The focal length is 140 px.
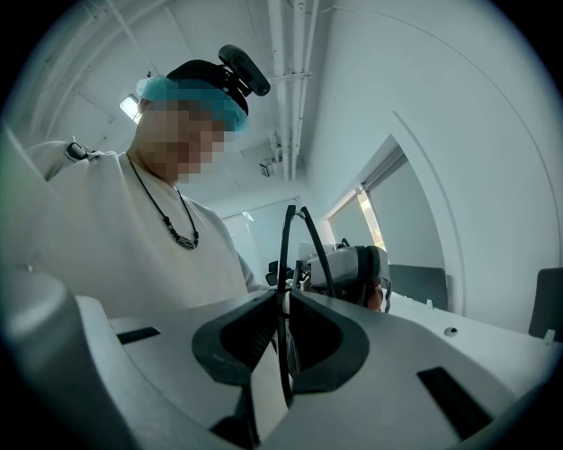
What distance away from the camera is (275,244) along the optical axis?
2.572 meters

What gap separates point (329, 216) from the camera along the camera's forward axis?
2406 mm

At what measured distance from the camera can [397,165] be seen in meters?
0.749

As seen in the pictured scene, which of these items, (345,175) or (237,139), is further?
(237,139)

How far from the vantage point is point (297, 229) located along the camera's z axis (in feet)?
8.556

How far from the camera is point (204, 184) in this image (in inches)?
112.58

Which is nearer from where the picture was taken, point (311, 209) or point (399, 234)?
point (399, 234)

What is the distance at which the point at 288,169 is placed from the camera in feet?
8.124

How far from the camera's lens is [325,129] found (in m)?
1.355

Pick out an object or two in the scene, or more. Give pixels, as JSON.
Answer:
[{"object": "glasses", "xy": [285, 248]}]

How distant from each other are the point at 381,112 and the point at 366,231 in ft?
3.913

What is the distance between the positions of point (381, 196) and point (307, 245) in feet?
3.994

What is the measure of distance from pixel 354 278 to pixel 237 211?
2.808m

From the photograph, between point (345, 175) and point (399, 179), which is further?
point (345, 175)

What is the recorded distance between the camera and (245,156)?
286.5 centimetres

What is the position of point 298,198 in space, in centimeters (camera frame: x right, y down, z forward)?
(33.8, -53.9, 270.5)

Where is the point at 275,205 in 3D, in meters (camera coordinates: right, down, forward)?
(-0.118, -0.391, 2.712)

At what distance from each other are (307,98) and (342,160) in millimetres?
947
